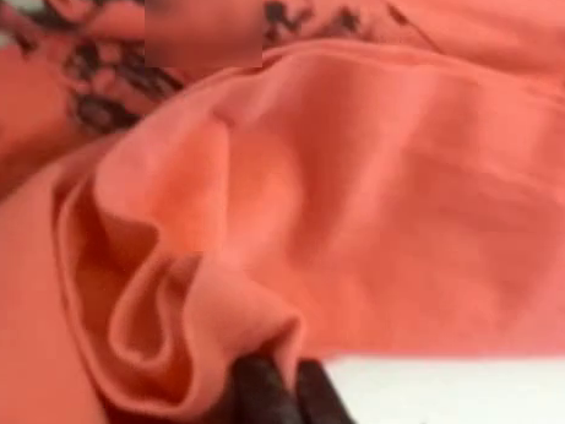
- Can you tell how far the sweatshirt at (460, 240) is from the camera? Measure in m.
- 0.207 m
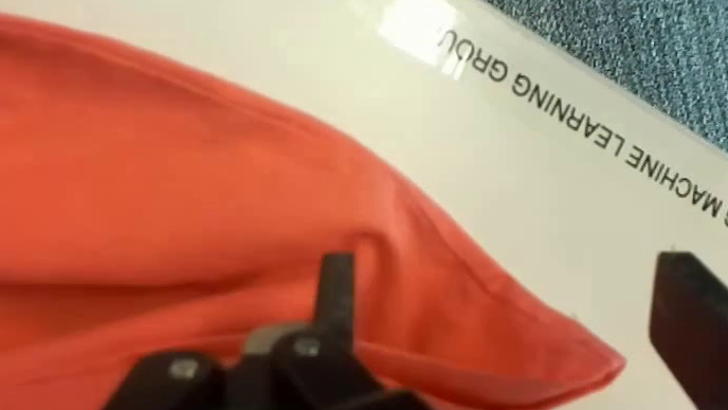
- Can you tell how far the sweatshirt at (26, 201) is from the camera? Measure in m.
- 0.190 m
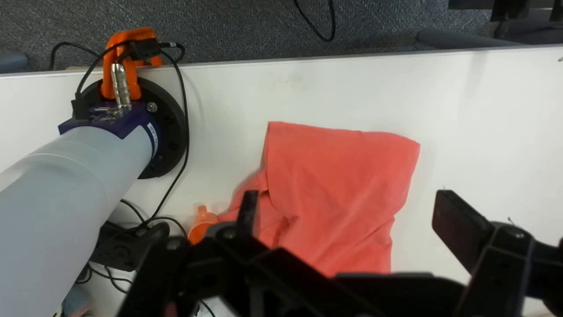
- Can you tell how far the surface at (205, 93) is from the camera? Measure in m.
- 0.468 m
